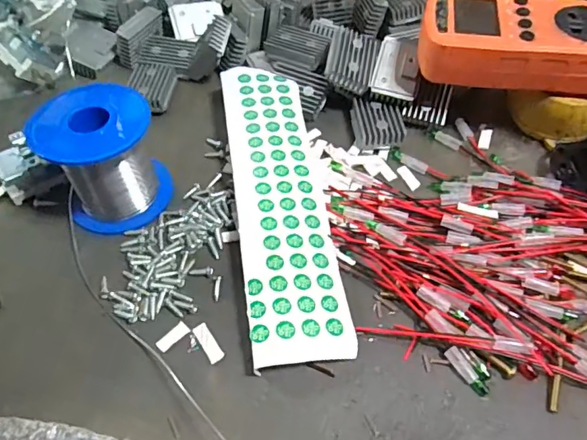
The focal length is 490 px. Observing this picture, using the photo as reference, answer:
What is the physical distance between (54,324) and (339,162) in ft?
0.652

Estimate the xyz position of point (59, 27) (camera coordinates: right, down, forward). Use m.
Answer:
(-0.198, -0.163, 0.414)

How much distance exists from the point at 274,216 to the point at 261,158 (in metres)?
0.048

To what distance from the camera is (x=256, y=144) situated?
31.7 cm

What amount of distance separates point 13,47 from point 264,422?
0.331 m

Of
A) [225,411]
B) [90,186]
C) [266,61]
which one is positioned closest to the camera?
[225,411]

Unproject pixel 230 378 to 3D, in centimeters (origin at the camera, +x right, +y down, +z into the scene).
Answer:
(-3.2, 7.9, 24.5)

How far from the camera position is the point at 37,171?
1.018ft

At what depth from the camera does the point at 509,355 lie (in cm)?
24.5

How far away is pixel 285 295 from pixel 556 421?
0.464 feet

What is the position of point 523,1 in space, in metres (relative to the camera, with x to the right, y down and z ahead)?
(0.154, -0.146, 0.326)

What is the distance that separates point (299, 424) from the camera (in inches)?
9.16

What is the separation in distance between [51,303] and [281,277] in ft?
0.425

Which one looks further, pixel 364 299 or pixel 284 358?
pixel 364 299

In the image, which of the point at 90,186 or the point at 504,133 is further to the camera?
the point at 504,133

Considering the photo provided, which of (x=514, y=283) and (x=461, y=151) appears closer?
(x=514, y=283)

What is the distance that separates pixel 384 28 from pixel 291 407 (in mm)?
327

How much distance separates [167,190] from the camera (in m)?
0.319

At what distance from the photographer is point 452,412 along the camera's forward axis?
0.769ft

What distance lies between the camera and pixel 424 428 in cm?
23.0

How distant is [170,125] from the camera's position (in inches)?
14.41

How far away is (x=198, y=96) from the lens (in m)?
0.389

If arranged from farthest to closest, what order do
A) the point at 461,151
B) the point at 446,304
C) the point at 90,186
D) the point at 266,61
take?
the point at 266,61 > the point at 461,151 > the point at 90,186 > the point at 446,304
